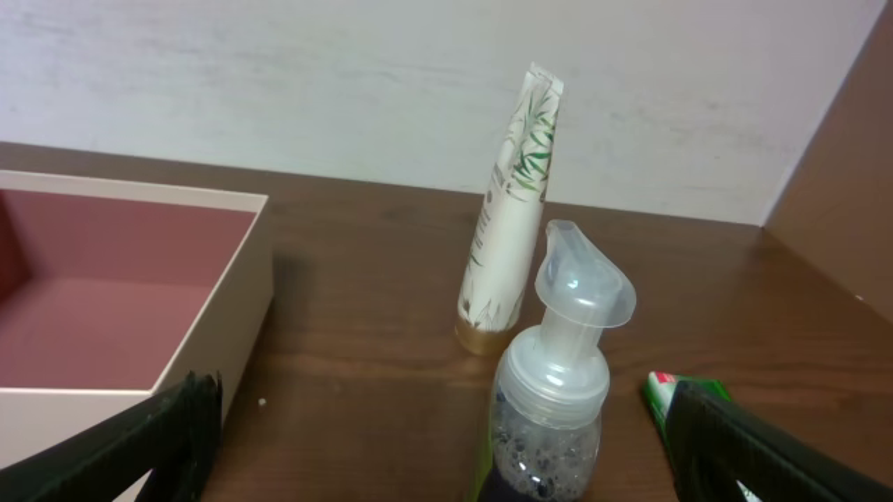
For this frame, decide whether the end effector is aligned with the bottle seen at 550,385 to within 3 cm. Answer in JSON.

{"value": false}

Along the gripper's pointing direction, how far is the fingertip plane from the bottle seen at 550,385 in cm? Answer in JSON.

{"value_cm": 5.9}

